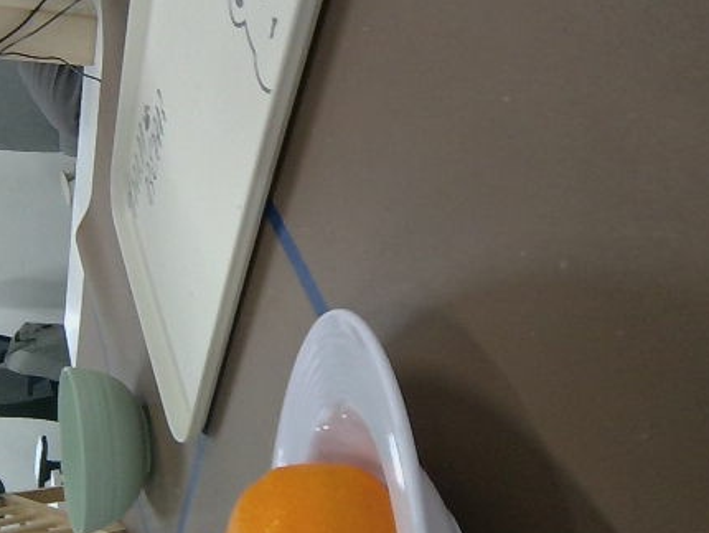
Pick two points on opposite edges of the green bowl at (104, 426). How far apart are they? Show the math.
Physical size ≈ 11.7 cm
Edge pixels: (100, 371), (109, 523)
Size in pixels = √((109 - 100)² + (523 - 371)²) = 152 px
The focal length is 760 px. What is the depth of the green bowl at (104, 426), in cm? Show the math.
Depth = focal length × physical size / size in pixels = 760 × 11.7 / 152 = 58.5 cm
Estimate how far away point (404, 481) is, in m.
0.169
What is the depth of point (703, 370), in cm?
15.9
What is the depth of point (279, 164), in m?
0.358
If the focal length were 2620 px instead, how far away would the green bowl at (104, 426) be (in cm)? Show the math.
Depth = focal length × physical size / size in pixels = 2620 × 11.7 / 152 = 201.7 cm
